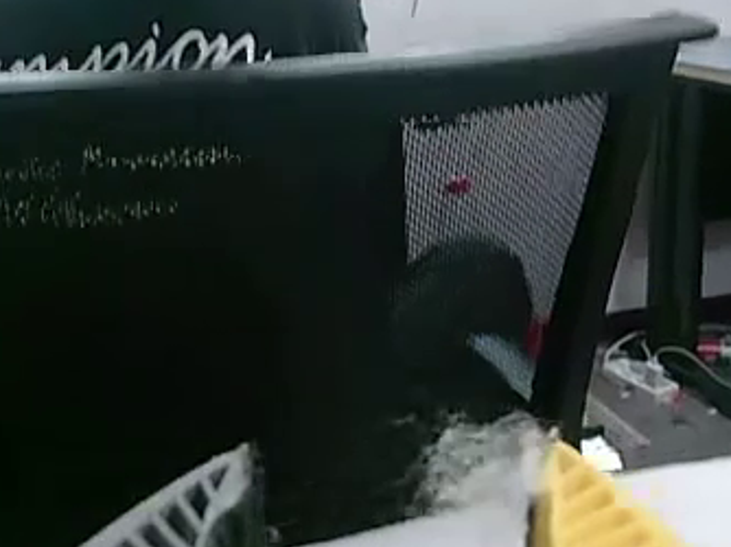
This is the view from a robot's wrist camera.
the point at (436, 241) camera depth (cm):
49.0
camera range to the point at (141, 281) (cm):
46.4
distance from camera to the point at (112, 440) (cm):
50.3
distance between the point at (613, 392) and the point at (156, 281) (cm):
155.9
